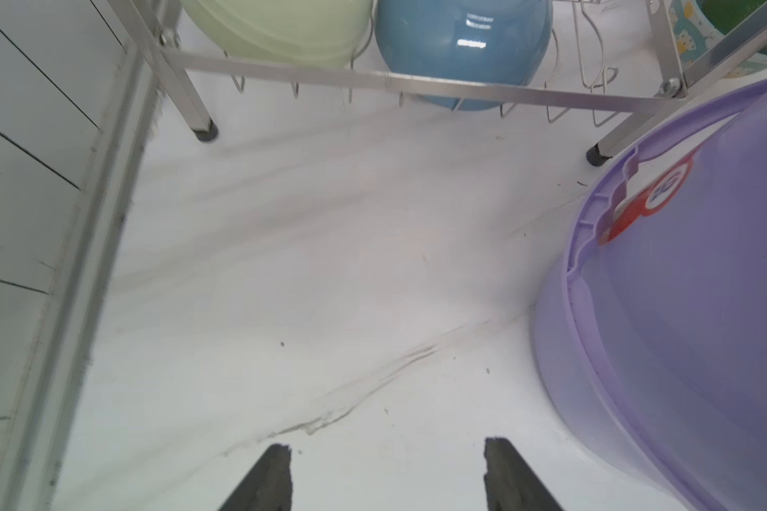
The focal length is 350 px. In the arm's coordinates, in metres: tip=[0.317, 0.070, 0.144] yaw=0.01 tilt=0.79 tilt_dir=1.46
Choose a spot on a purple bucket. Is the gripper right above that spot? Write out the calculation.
Purple bucket: pixel (694, 322)
Going straight down, the gripper lands at: (352, 411)
Gap right in the picture ≈ 0.122 m
Gap up in the picture ≈ 0.037 m
Picture right, in the arm's axes = (cos(yaw), sin(yaw)) = (cos(0.01), sin(0.01)) = (1.000, 0.010)
Picture up, in the arm's axes = (-sin(yaw), cos(yaw)) = (-0.010, 1.000)
Move = gap right × picture right + gap up × picture up = 0.122 × (1.000, 0.010) + 0.037 × (-0.010, 1.000) = (0.122, 0.038) m
Goal = tip + move = (0.317, 0.070) + (0.122, 0.038) = (0.439, 0.108) m
Length of the move = √(0.122² + 0.038²) = 0.128 m
Lined up (within 0.02 m)? 0.128 ≥ 0.02, so no
